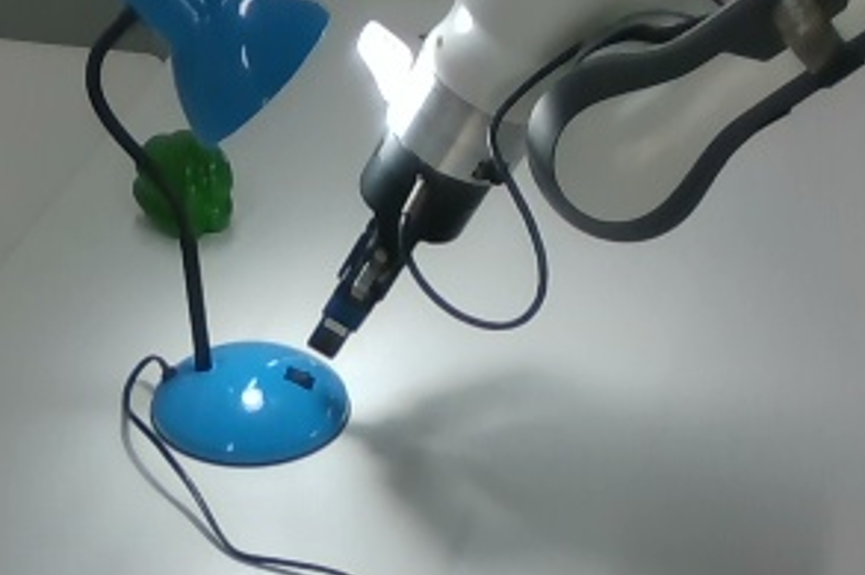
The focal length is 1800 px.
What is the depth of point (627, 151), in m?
0.93
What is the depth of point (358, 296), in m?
1.12
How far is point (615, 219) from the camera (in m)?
0.95
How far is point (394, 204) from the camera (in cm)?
110.0
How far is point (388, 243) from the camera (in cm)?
111.5
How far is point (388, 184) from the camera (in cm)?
109.8
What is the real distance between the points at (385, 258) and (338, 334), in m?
0.09
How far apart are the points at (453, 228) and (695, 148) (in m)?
0.21
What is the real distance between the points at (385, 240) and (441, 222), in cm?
3.6
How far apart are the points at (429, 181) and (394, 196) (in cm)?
2.5
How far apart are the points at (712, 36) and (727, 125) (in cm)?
4.5
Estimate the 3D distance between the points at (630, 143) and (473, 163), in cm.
15.2
